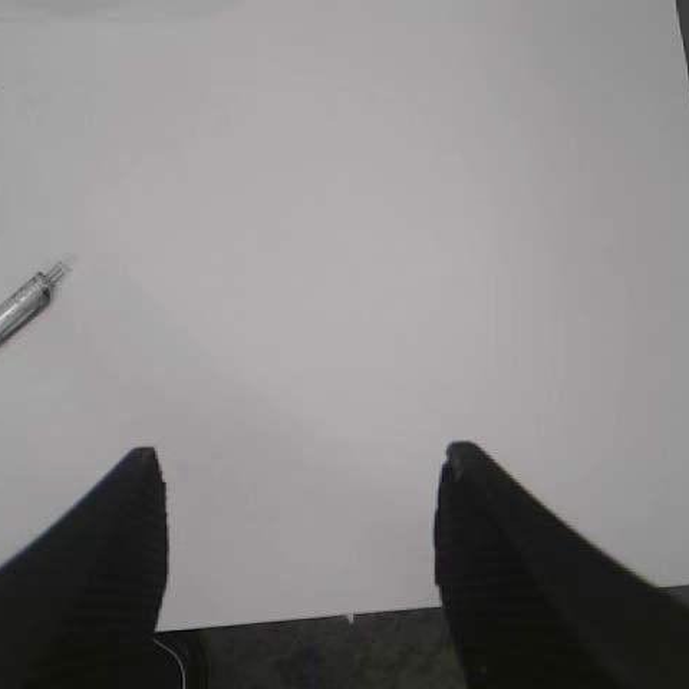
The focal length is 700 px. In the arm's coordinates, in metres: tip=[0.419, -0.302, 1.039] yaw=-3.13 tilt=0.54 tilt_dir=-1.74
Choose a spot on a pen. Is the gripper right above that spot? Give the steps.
Pen: at (30, 300)
Going straight down, the gripper lands at: (239, 415)
Error right in the picture ≈ -0.109 m
Error up in the picture ≈ 0.061 m
Picture right, in the arm's axes = (cos(yaw), sin(yaw)) = (cos(-3.13), sin(-3.13)) = (-1.000, -0.012)
Picture up, in the arm's axes = (-sin(yaw), cos(yaw)) = (0.012, -1.000)
Move = error right × picture right + error up × picture up = -0.109 × (-1.000, -0.012) + 0.061 × (0.012, -1.000) = (0.110, -0.060) m
Target = tip + move = (0.419, -0.302) + (0.110, -0.060) = (0.529, -0.362) m
Distance to move = √(0.110² + (-0.060)²) = 0.125 m
Lined up (within 0.02 m)? 0.125 ≥ 0.02, so no
